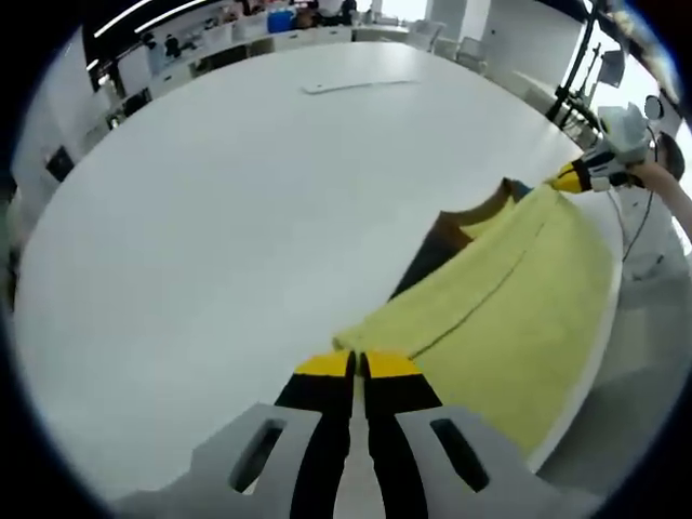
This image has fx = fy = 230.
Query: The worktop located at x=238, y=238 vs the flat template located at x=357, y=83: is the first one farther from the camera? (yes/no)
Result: No
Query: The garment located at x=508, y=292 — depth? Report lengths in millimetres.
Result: 155 mm
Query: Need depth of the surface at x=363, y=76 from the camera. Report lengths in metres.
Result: 0.388 m
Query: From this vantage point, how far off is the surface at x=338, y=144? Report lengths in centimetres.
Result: 24.1 cm
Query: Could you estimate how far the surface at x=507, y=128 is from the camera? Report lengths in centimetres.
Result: 32.7 cm
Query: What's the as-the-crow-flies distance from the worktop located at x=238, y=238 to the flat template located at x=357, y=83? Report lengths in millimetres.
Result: 379 mm
